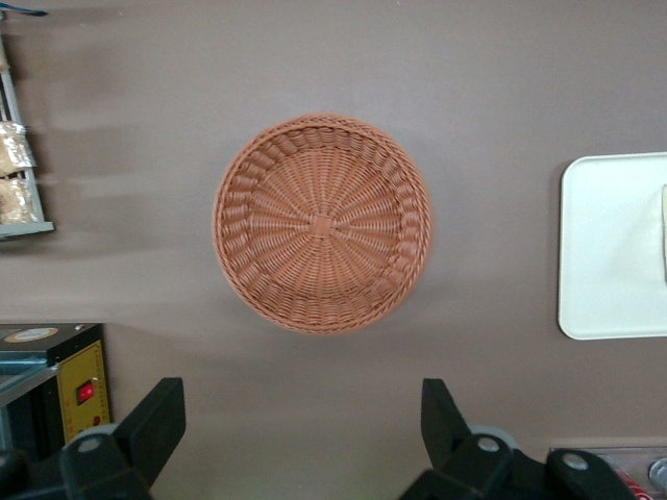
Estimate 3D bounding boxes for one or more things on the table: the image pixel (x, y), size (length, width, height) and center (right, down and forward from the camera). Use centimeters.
round wicker basket: [322, 223], [28.4, 28.3, 5.9], [-1.6, -3.3, 56.5] cm

